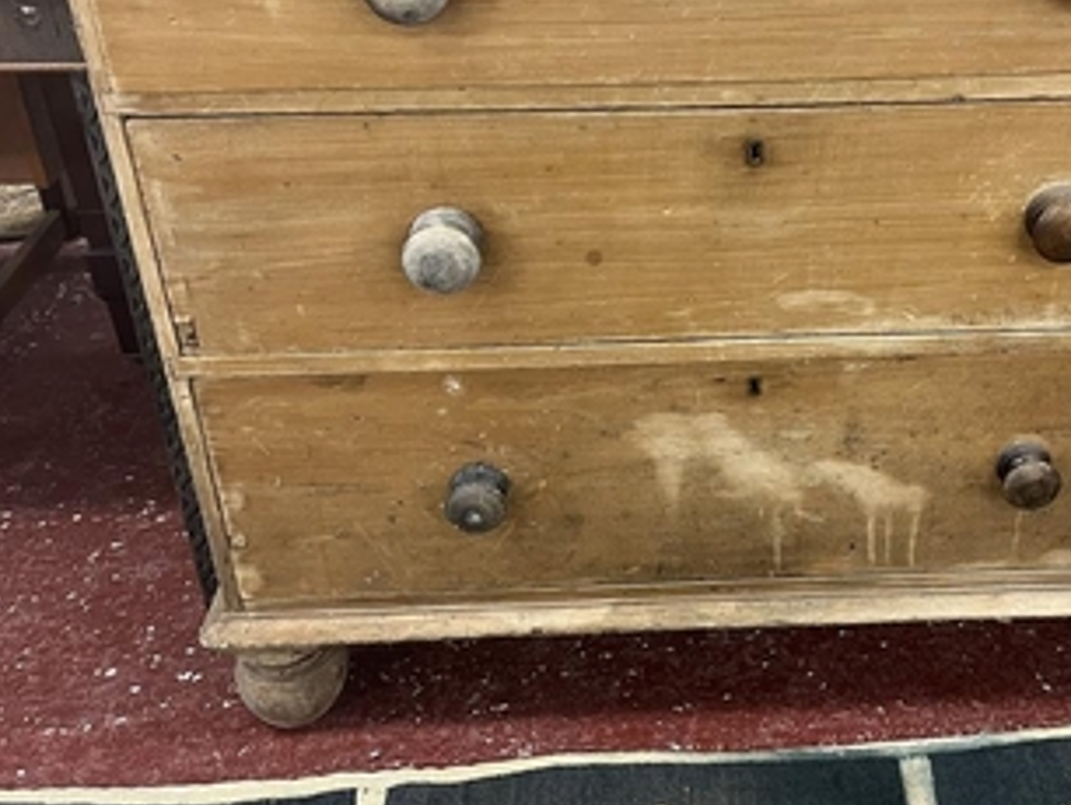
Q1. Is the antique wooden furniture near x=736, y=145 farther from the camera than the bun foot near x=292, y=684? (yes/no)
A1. no

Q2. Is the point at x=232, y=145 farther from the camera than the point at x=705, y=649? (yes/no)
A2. no

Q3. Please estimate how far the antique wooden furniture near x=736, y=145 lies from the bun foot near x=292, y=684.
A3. 0.63 meters

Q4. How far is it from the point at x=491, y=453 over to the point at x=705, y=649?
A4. 0.35 meters

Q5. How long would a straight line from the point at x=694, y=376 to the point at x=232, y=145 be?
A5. 0.40 meters

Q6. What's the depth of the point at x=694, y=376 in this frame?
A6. 1.52 meters

